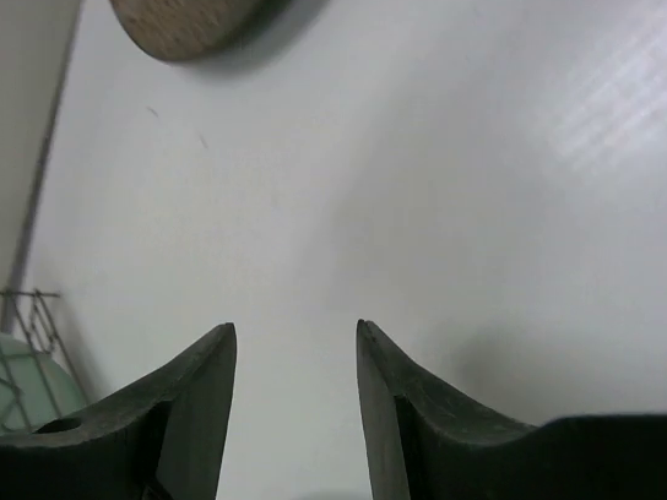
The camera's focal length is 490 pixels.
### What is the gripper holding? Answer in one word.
Nothing

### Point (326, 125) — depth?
Approximately 226 mm.

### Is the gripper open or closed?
It is open

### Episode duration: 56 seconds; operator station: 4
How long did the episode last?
56 seconds

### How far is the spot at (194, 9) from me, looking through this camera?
Approximately 263 mm.

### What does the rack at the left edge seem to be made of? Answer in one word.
Wire

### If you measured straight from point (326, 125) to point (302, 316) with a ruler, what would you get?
Approximately 96 mm.

